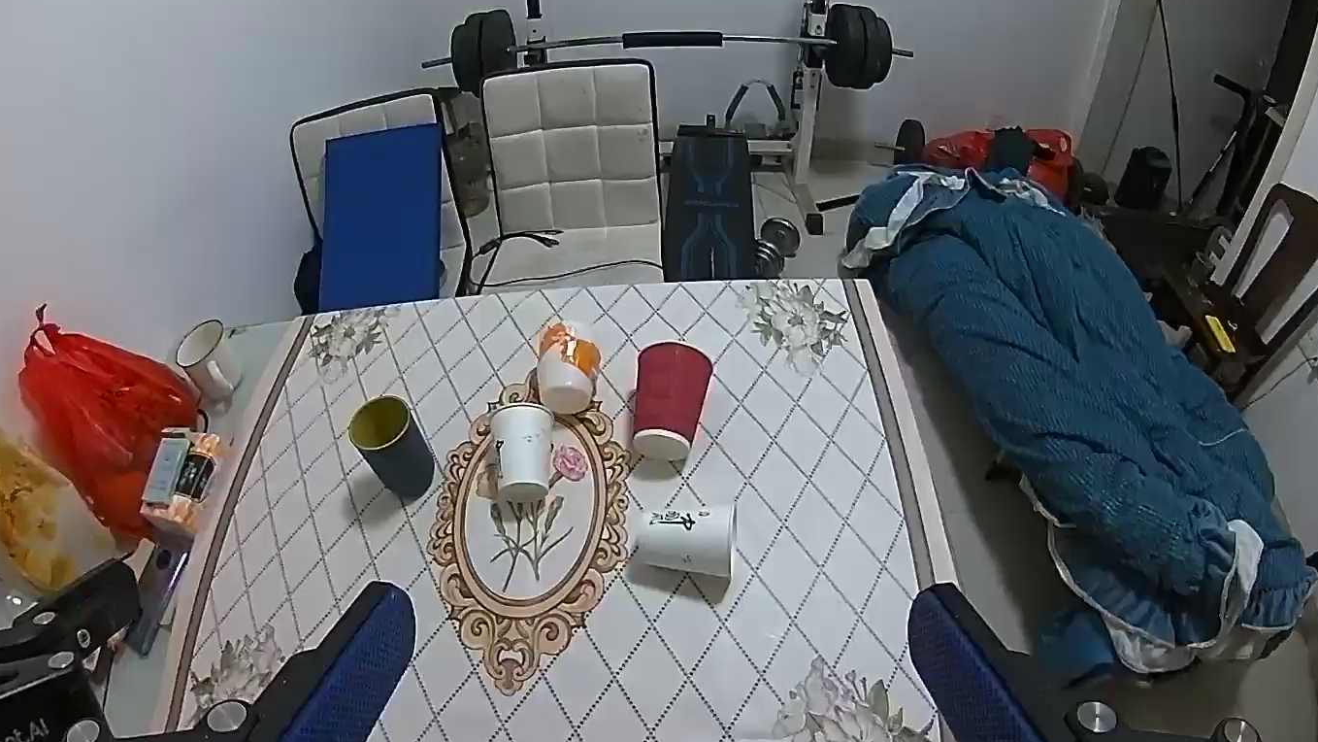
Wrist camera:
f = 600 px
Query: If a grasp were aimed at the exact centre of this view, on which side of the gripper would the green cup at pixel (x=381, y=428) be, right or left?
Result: Left
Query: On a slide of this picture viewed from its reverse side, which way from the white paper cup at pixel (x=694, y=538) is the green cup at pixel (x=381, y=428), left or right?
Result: Right
